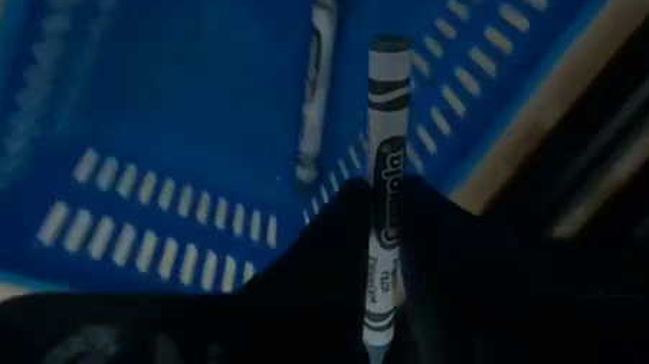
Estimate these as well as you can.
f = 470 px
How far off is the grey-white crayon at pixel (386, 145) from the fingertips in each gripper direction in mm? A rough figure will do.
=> left: 2 / up: 16 / back: 3
